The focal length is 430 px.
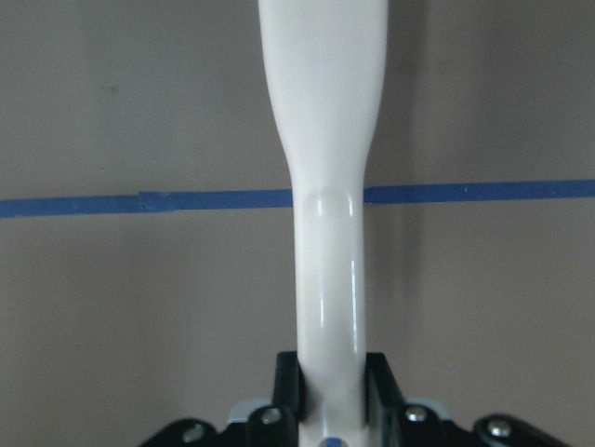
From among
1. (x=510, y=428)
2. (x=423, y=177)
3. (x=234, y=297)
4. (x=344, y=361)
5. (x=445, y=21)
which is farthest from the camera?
(x=234, y=297)

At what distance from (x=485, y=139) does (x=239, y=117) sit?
4.92 inches

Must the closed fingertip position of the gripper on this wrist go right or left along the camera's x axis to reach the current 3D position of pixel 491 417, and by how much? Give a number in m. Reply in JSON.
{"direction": "right", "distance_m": 0.037}

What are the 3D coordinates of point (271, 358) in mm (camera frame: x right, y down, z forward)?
(-19, 82, 257)

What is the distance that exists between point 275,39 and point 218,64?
72mm

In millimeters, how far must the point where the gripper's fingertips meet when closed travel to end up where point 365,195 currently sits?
102

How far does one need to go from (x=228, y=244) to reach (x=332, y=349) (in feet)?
0.366

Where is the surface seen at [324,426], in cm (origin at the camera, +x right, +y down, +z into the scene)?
(0.7, 6.7, 13.9)

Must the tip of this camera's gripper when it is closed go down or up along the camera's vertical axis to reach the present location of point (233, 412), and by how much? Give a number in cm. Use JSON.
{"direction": "down", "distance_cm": 5.3}

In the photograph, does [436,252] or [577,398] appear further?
[577,398]

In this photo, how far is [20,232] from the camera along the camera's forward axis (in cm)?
23.2

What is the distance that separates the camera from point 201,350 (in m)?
0.255

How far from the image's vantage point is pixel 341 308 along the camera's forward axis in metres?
0.139

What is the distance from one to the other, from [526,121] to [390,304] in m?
0.120

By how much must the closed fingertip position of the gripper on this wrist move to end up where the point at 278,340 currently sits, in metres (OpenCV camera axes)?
(-0.025, 0.010, 0.094)

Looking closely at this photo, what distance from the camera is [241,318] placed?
249 millimetres

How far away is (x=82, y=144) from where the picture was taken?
218 millimetres

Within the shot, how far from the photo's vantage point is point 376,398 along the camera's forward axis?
0.129 metres

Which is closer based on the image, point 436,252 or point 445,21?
point 445,21

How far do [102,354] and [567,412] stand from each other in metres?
0.291

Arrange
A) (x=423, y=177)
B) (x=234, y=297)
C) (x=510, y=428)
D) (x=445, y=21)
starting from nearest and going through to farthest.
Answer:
1. (x=510, y=428)
2. (x=445, y=21)
3. (x=423, y=177)
4. (x=234, y=297)

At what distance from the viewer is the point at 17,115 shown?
0.213 metres

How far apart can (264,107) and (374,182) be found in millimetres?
68

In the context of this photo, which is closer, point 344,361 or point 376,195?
point 344,361

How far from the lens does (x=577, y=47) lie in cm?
20.4

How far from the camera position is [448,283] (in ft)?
0.798

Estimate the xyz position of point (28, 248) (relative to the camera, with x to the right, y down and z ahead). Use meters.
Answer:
(-0.151, 0.015, 0.235)
